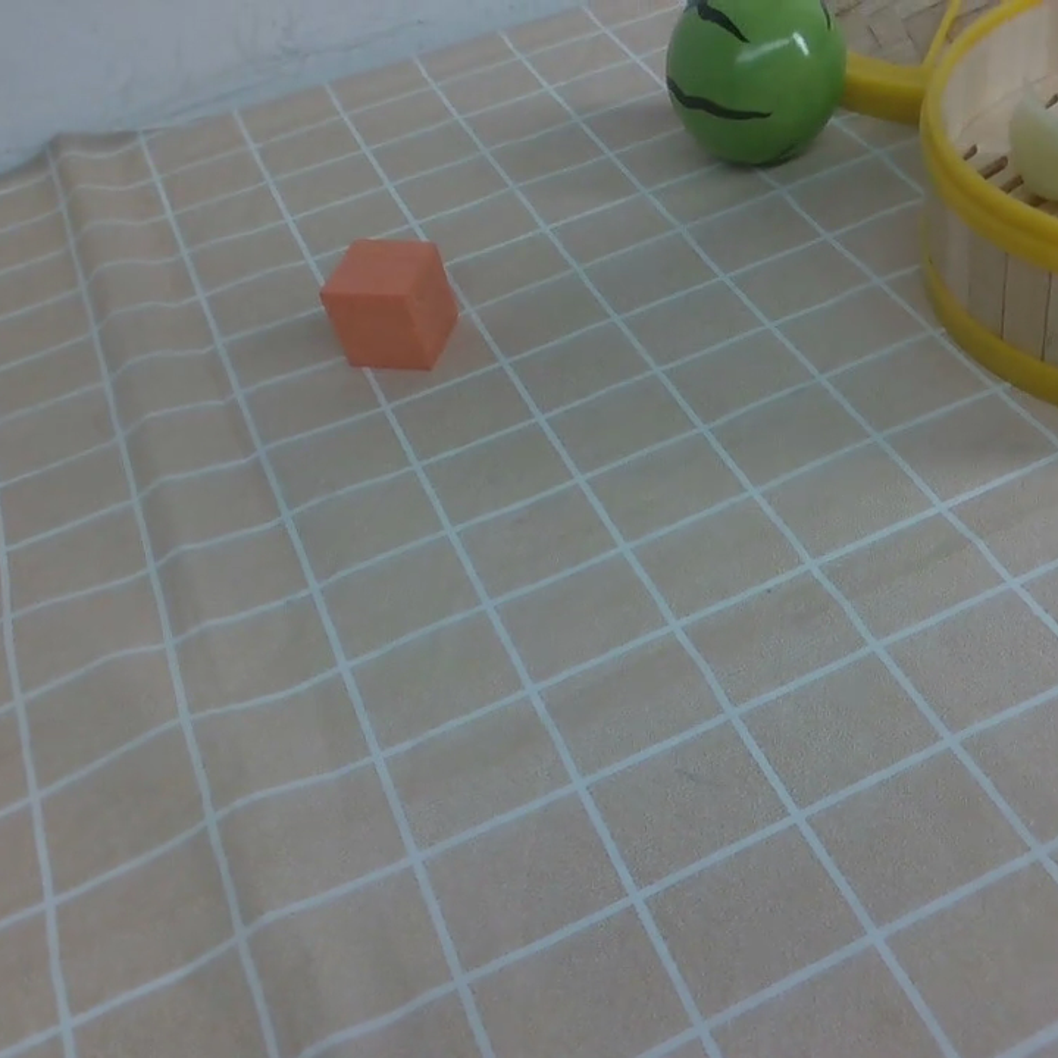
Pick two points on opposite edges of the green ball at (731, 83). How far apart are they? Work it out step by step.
Real size: about 7.4 cm
Opposite edges: (667, 83), (842, 83)
Size in pixels = 842 - 667 = 175 px
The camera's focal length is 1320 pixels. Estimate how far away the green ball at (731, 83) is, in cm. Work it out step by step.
Distance = focal length * real size / size in pixels = 1320 * 7.4 / 175 = 55.8 cm
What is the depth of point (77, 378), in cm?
55.1
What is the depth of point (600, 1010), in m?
0.327
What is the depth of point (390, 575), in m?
0.442
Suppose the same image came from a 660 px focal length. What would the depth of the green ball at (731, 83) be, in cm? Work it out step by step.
Distance = focal length * real size / size in pixels = 660 * 7.4 / 175 = 27.9 cm
